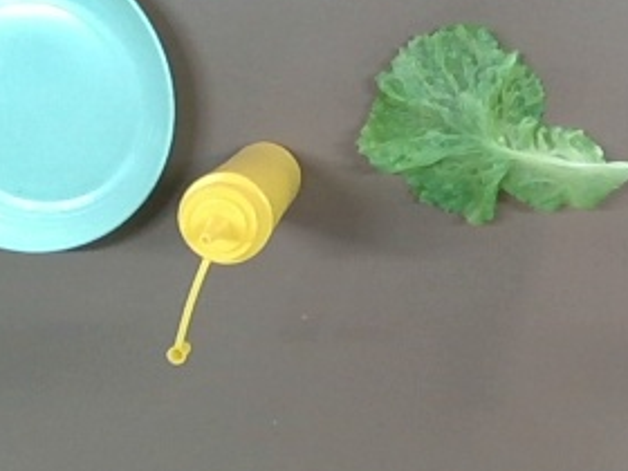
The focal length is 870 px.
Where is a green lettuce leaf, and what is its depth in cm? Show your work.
Pixel: (454, 122)
Edge pixels: (393, 61), (554, 210)
Size in pixels = √((554 - 393)² + (210 - 61)²) = 219 px
Real size ≈ 14.1 cm
Depth = focal length · real size / size in pixels = 870 · 14.1 / 219 = 56.0 cm
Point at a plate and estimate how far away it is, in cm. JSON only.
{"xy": [14, 66], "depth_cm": 56.0}
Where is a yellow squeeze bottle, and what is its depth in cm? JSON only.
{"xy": [229, 211], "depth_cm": 42.8}
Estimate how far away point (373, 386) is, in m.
0.611
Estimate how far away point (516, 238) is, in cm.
58.5
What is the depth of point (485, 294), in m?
0.595
